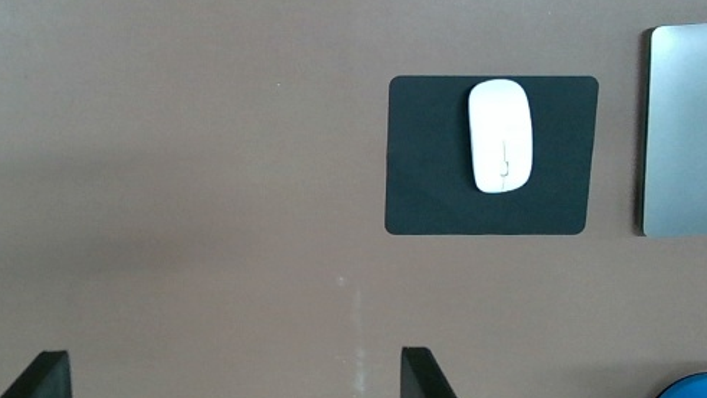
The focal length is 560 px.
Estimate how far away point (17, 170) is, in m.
0.566
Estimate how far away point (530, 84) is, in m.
0.546
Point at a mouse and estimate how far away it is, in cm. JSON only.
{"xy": [497, 101], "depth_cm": 53.6}
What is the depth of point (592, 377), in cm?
59.8
